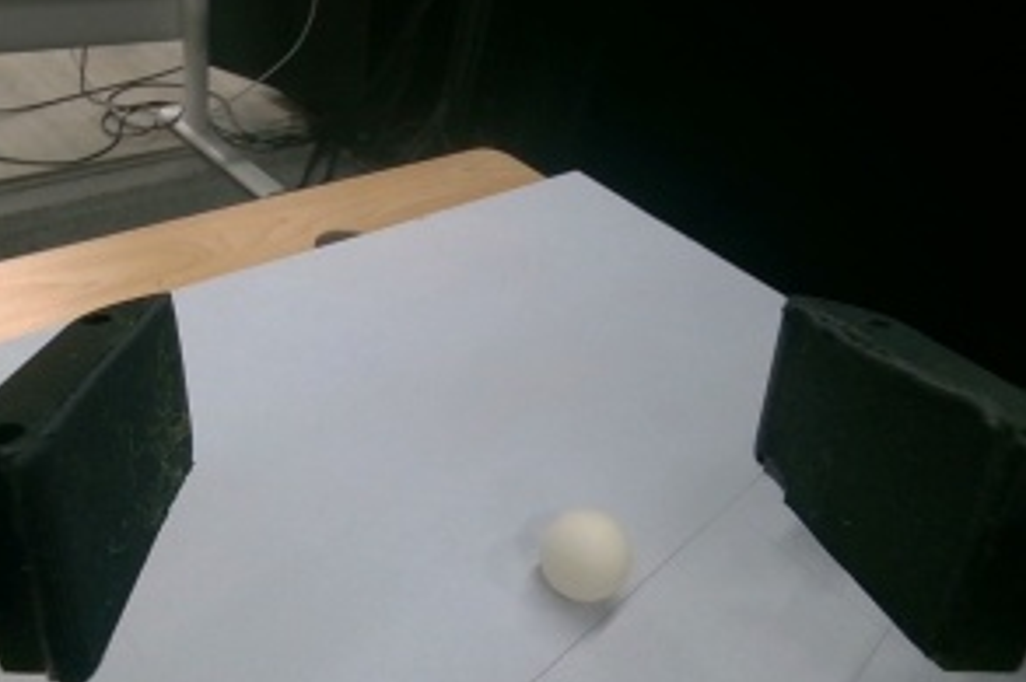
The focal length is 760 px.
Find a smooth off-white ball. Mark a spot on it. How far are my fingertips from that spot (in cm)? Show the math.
Where the fingertips would meet: at (460, 373), depth: about 10.8 cm
Smooth off-white ball: at (583, 543), depth: about 32.1 cm
Ahead = object depth - fingertip depth = 32.1 - 10.8 = 21.3 cm
Right of the fingertips: about 6.1 cm
Down from the fingertips: about 6.3 cm
Distance = sqrt(ahead^2 + right^2 + down^2) = sqrt(21.3^2 + 6.1^2 + 6.3^2) = 23.0 cm
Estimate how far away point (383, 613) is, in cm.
31.9
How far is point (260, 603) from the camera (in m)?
0.310
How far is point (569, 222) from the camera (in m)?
0.621
